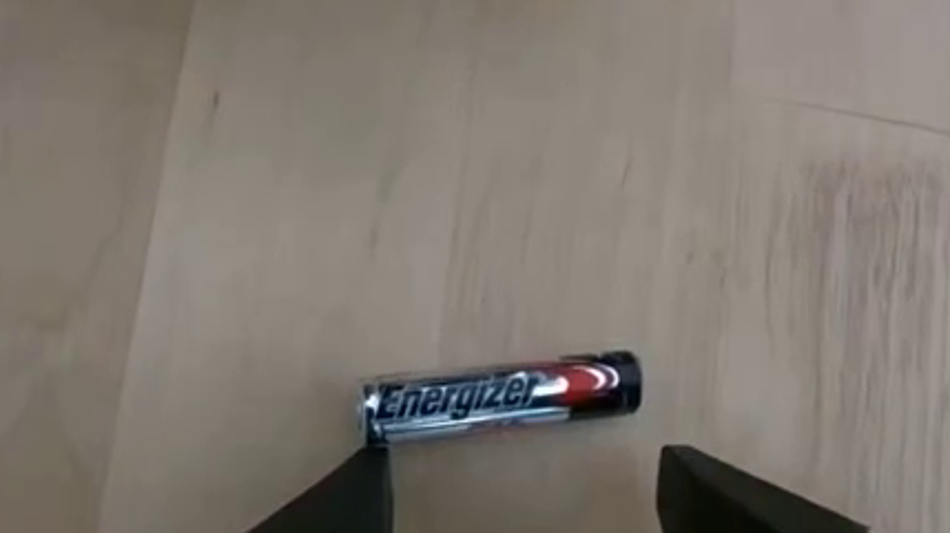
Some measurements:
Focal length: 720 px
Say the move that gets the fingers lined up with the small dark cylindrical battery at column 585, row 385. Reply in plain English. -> 1.0 centimeters to the right and 1.2 centimeters up to line up with the small dark cylindrical battery.
